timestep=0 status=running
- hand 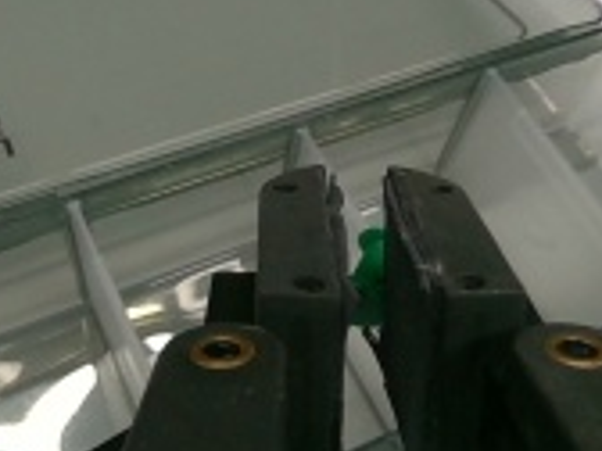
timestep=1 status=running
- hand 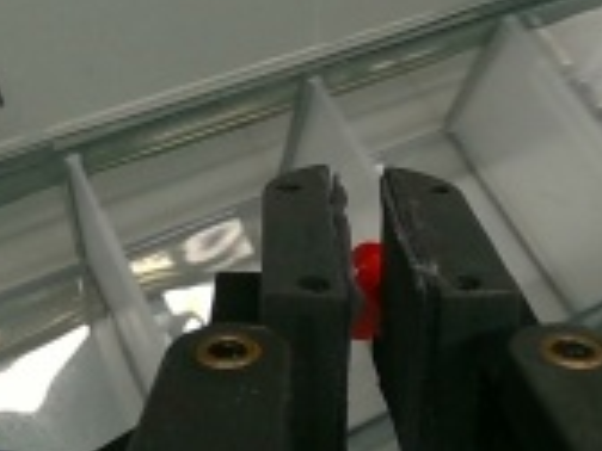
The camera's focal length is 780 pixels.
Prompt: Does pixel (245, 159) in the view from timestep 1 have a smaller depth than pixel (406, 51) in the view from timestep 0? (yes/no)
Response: Yes

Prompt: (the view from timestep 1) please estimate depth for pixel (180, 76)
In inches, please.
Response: About 7.3 inches

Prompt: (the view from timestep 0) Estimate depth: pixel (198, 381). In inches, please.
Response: About 2.8 inches

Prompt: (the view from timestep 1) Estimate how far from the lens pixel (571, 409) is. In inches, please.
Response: About 2.6 inches

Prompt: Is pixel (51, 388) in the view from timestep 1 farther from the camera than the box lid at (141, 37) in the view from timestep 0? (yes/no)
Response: No

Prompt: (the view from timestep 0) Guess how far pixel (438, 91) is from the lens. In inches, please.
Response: About 7.0 inches

